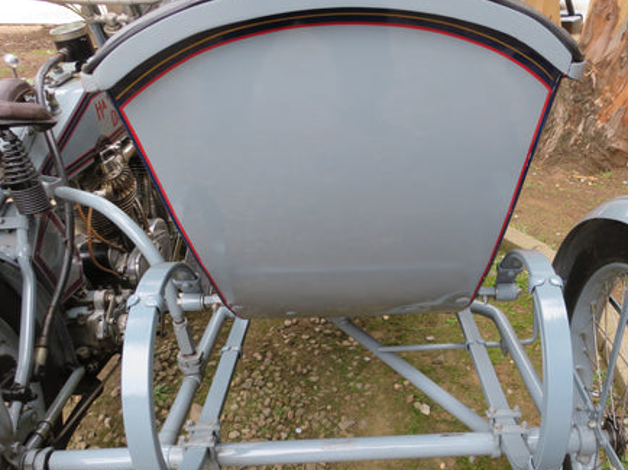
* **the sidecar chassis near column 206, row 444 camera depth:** 0.942 m
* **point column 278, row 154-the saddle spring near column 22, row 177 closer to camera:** point column 278, row 154
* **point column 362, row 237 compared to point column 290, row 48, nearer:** point column 290, row 48
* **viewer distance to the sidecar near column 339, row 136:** 0.805 m
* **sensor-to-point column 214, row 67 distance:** 0.744 m
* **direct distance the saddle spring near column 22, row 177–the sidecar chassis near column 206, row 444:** 0.586 m
